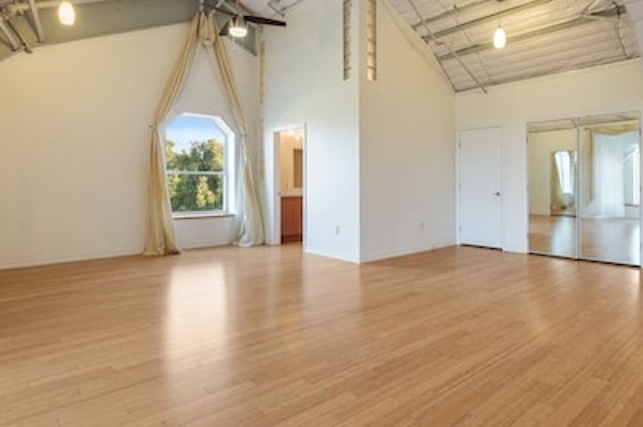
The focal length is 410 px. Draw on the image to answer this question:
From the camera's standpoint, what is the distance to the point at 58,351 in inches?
124

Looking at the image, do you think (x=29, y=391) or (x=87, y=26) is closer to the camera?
(x=29, y=391)

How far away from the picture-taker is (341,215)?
20.3ft

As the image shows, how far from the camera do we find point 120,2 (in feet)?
20.8

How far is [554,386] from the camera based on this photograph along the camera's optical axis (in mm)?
2264

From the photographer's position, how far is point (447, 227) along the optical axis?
723 cm

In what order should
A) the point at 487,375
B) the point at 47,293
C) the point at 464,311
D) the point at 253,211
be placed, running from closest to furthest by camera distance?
1. the point at 487,375
2. the point at 464,311
3. the point at 47,293
4. the point at 253,211

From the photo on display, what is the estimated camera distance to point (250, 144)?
767 cm

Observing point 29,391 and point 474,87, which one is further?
point 474,87

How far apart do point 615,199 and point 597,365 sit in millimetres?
5036

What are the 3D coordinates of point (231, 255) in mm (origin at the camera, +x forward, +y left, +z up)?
(6666, 1336, -607)

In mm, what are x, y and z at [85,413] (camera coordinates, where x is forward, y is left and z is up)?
(2307, 1143, -975)

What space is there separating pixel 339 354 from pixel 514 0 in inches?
196

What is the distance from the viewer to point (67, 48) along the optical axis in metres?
6.09

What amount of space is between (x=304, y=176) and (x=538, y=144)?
402 centimetres

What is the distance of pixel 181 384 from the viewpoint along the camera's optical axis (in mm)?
2544

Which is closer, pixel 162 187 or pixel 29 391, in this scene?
pixel 29 391

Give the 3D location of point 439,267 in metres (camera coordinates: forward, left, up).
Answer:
(5.46, -1.61, -0.72)

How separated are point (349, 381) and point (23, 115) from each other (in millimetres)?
5804

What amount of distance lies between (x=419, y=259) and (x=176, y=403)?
433 cm

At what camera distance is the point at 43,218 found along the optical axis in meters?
6.15

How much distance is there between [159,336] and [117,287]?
182 cm

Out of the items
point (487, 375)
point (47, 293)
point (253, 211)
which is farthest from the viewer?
point (253, 211)
